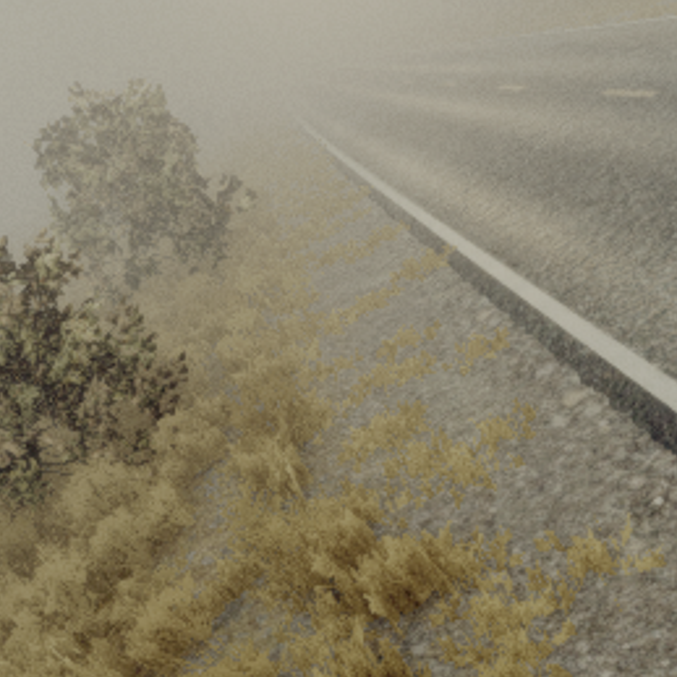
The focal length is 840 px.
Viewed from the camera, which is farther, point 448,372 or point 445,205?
point 445,205

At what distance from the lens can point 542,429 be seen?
18.9 ft

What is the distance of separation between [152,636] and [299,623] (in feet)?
3.60

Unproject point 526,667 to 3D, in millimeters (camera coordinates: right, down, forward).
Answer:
(879, 1534, 3647)

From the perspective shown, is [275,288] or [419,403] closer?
[419,403]

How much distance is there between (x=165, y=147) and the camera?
15685 millimetres

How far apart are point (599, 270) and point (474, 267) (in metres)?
2.04

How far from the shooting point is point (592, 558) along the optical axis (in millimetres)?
4119

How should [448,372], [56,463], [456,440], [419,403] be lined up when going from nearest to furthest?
1. [456,440]
2. [419,403]
3. [448,372]
4. [56,463]

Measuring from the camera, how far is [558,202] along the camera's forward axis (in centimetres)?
974

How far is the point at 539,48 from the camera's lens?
22.8 m

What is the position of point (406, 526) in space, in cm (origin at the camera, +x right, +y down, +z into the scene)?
(46, 125, 537)

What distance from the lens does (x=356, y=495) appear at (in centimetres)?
583

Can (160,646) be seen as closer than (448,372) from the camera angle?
Yes

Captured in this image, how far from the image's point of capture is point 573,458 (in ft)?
17.3

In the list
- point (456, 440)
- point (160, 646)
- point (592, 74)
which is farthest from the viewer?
point (592, 74)

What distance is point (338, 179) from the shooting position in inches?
772

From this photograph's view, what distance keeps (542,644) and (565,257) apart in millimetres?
5023

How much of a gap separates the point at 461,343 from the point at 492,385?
115cm

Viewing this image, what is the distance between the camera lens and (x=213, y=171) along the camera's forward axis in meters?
29.8

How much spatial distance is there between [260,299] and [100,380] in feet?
13.2

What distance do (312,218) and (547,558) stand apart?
12.7 metres

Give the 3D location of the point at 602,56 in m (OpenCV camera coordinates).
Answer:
(5.22, -5.37, 17.13)
